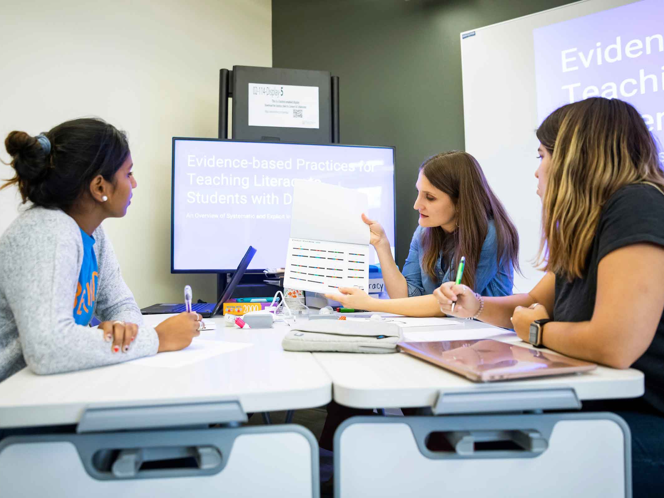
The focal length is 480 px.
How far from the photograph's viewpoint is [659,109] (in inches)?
88.5

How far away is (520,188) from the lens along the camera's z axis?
262cm

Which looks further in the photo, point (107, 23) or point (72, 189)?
point (107, 23)

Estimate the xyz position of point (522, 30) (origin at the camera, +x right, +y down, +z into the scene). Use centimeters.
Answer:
(103, -118, 263)

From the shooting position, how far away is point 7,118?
7.12ft

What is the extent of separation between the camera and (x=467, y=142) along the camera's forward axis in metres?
2.81

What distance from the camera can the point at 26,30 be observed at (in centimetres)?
225

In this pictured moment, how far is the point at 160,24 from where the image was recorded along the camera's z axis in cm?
287

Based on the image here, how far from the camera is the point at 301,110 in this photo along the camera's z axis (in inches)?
114

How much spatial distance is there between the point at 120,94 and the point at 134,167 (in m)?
0.41

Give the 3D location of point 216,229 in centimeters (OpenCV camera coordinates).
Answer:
(-64, -11, 269)

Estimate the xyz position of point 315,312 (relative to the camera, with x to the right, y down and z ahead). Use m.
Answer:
(-0.06, 0.24, 1.86)

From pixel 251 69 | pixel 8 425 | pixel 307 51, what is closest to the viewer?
pixel 8 425

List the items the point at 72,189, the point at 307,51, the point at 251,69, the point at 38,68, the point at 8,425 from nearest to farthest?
the point at 8,425
the point at 72,189
the point at 38,68
the point at 251,69
the point at 307,51

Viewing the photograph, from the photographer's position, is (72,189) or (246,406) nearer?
(246,406)

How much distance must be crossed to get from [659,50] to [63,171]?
2521 mm

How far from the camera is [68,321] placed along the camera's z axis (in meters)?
0.91

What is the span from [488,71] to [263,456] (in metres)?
2.59

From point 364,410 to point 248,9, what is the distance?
9.60ft

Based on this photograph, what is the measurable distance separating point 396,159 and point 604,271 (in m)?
2.36

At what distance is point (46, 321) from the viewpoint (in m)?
0.87

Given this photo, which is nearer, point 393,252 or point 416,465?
point 416,465

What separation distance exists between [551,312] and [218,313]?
4.16 ft
